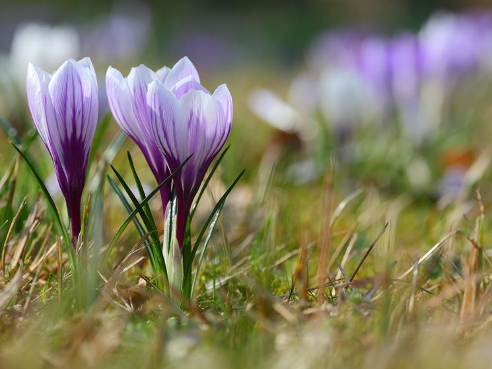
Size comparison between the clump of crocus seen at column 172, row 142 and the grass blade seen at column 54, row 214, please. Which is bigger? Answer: The clump of crocus
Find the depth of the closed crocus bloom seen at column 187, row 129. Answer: 482 mm
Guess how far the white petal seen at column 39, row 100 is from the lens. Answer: 479 mm
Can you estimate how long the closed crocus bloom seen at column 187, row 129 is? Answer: 89 mm
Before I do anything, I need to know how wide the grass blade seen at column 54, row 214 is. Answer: 3 mm
